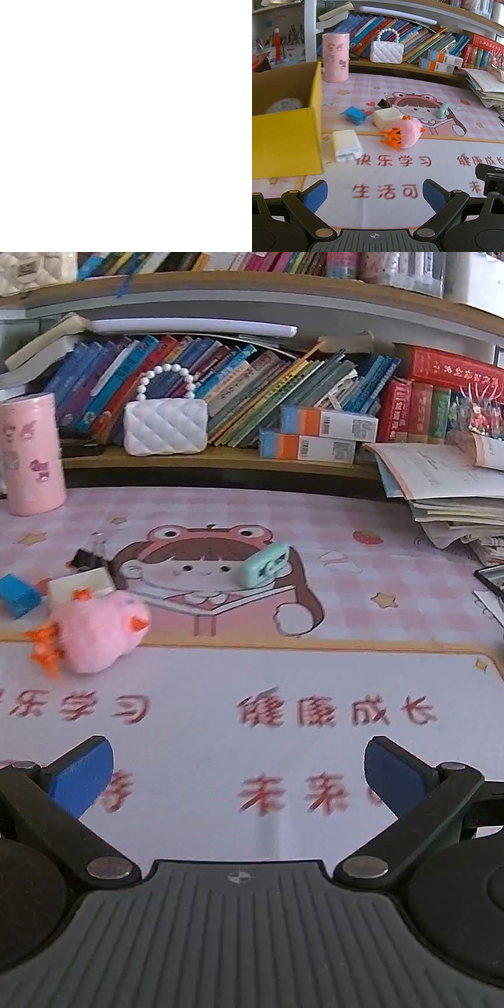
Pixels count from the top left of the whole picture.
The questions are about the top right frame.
Please compute the straight-line distance between the pink desk mat at <421, 173> and the blue block at <354, 115>. Give it in mm.

179 millimetres.

Is the pink desk mat at <421, 173> nearer the camera than the white quilted purse at <387, 50> is? Reply YES or NO.

YES.

Which of the black binder clip at <384, 103> and the yellow cardboard box at <257, 140> is at the greater distance from the camera?

The black binder clip.

Is the blue block at <354, 115> nearer to the point the photo was taken from than the white charger at <346, 145>? Reply YES or NO.

NO.

What's the z-distance of the pink cylinder tin at <336, 56> from the camera (mm)?

504 millimetres.

